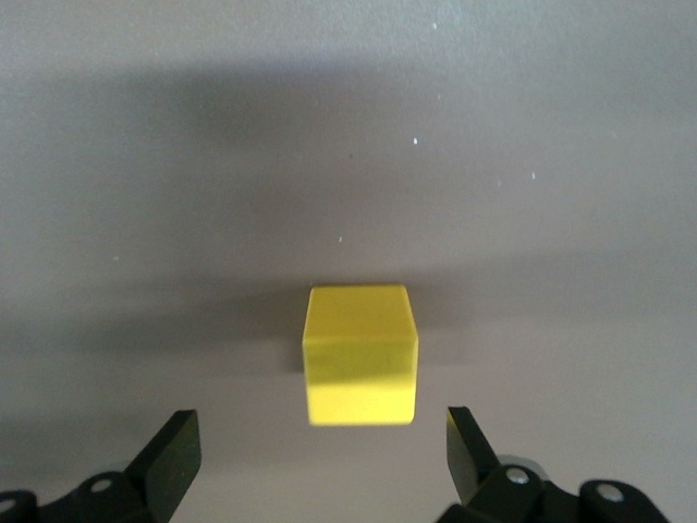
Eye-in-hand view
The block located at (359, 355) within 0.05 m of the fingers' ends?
yes
